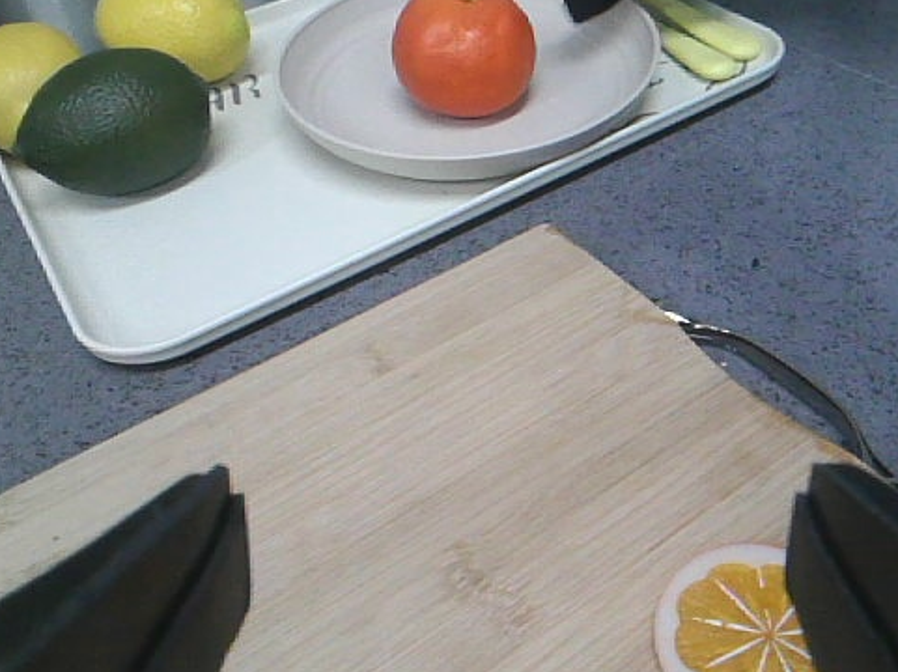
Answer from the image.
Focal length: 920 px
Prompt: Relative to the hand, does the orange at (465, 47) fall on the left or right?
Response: left

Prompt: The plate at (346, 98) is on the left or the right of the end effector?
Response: left

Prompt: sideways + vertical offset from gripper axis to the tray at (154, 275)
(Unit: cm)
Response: 15.0 cm left, 5.0 cm down

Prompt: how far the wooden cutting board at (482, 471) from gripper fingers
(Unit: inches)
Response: ~7.0 in

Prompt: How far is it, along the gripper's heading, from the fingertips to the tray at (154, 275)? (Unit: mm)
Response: ~282 mm

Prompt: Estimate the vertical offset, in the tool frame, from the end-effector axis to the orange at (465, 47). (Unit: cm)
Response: 3.9 cm up

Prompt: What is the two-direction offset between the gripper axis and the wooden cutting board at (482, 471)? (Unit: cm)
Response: 0.8 cm left, 7.8 cm down

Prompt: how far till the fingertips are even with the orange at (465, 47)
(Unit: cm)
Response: ~35.1 cm

